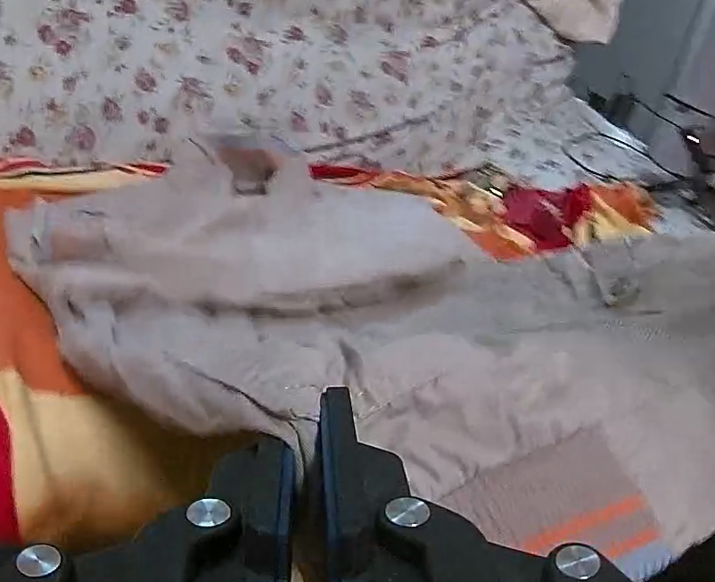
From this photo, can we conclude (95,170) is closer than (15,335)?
No

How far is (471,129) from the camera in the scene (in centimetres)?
91.9

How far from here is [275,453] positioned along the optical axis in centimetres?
10.1

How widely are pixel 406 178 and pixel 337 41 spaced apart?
0.242m

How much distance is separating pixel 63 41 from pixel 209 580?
0.681 metres

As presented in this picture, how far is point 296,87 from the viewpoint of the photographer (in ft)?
2.402

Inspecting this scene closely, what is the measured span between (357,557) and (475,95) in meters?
0.943

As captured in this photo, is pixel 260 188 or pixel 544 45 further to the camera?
pixel 544 45

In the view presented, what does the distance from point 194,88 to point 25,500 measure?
553mm

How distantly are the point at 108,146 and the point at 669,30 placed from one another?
4.217ft

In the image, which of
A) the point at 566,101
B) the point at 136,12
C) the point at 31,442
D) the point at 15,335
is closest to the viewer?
the point at 31,442

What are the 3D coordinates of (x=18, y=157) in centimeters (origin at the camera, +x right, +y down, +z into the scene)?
(-39.8, -15.5, 54.5)

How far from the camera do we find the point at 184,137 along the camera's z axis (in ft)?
2.146

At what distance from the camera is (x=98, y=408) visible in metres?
0.317

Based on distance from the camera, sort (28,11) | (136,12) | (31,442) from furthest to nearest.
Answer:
1. (136,12)
2. (28,11)
3. (31,442)

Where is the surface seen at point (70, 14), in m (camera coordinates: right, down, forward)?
(-0.351, -0.341, 0.550)

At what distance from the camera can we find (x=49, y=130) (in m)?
0.559

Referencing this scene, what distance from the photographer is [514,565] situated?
0.072 meters

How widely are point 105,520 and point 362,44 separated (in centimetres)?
76.2

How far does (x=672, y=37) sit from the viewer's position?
109.8 centimetres

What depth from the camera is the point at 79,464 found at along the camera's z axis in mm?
283

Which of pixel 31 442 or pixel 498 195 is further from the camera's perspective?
pixel 498 195

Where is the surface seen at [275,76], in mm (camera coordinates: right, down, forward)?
(-110, -297, 715)
